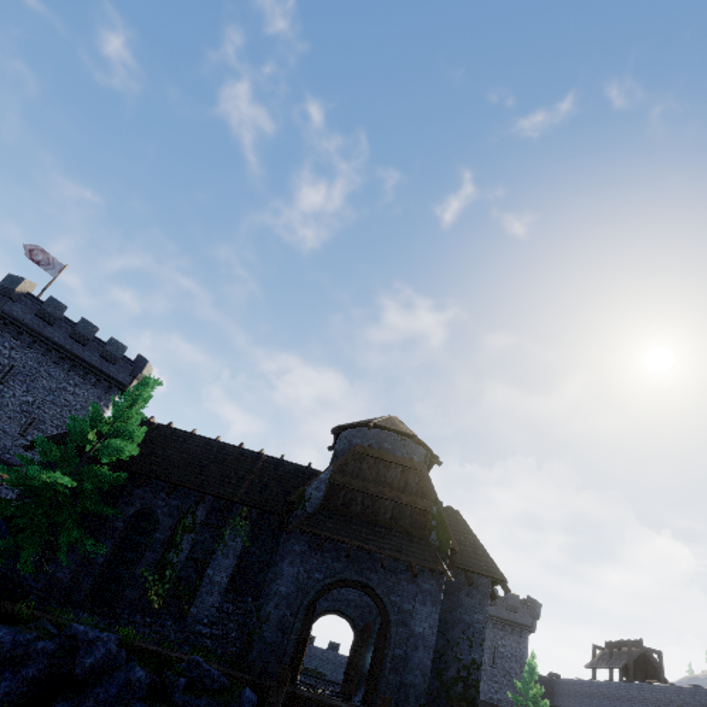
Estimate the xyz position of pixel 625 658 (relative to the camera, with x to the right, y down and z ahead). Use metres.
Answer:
(24.28, 27.44, 36.90)

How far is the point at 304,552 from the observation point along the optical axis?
54.8ft

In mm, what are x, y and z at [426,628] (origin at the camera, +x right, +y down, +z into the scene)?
(2670, 10043, 15461)

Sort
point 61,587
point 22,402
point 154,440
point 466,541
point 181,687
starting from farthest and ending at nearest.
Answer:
point 22,402, point 154,440, point 466,541, point 61,587, point 181,687

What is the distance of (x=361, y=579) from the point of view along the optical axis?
52.7ft

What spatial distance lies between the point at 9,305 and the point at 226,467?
77.9 ft

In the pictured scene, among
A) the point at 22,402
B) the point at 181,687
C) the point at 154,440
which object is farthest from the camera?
the point at 22,402

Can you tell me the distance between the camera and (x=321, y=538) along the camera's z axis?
16.3m

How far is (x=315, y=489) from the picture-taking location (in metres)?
18.2

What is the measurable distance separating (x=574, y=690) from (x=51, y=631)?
160 ft

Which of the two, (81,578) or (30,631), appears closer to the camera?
(30,631)

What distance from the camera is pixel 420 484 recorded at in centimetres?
1871

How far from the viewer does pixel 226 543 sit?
19332mm

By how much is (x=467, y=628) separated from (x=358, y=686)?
859 centimetres

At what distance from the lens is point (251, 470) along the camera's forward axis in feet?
72.9

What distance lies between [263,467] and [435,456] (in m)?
9.17

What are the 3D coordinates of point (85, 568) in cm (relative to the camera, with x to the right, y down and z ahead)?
(-1083, 897, 1856)

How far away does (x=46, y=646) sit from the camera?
11.2m

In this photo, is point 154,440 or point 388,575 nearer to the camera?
point 388,575

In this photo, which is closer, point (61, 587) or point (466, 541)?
point (61, 587)

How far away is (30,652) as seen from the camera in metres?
11.1

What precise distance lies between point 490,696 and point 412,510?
129 ft

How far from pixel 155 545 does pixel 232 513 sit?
3296 mm
